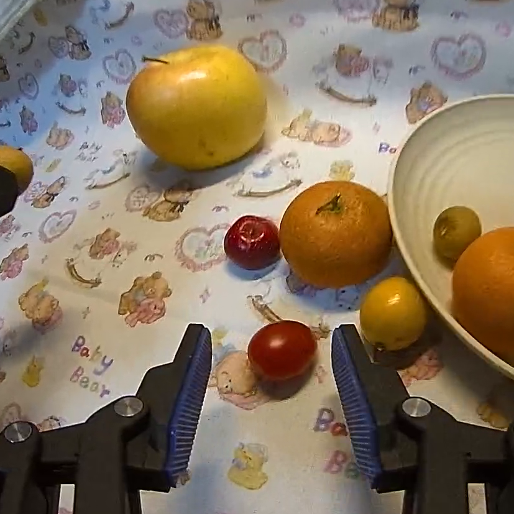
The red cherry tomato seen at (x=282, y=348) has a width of 26 millimetres.
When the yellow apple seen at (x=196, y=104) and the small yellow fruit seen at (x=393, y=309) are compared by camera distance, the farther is the yellow apple.
